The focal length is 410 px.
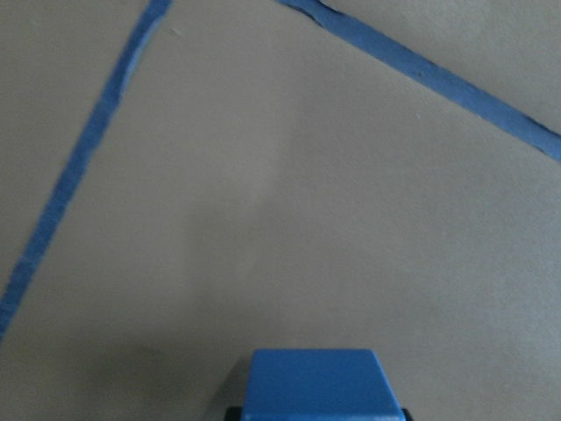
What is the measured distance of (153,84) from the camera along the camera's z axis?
0.599ft

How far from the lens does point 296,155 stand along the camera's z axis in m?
0.181

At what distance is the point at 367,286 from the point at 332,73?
0.315 ft

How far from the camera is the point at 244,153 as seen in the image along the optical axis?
0.599ft

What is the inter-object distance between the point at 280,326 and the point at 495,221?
10.7 centimetres

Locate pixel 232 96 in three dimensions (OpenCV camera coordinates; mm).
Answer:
(-22, -50, 181)

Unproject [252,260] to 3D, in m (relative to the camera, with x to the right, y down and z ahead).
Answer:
(-0.013, 0.024, 0.186)

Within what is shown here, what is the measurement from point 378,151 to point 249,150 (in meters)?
0.057

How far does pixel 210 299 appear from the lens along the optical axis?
18.8cm

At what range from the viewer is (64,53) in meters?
0.184

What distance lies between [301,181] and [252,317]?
0.067 metres

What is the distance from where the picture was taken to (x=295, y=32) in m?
0.177

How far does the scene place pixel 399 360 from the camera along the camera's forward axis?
0.608ft

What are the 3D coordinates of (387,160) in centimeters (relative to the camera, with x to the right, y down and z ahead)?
(4.6, -2.2, 17.9)

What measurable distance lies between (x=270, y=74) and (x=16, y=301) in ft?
0.530

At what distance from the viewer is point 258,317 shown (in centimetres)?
18.8

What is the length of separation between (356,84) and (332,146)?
0.093 feet

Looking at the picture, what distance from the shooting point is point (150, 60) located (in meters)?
0.182
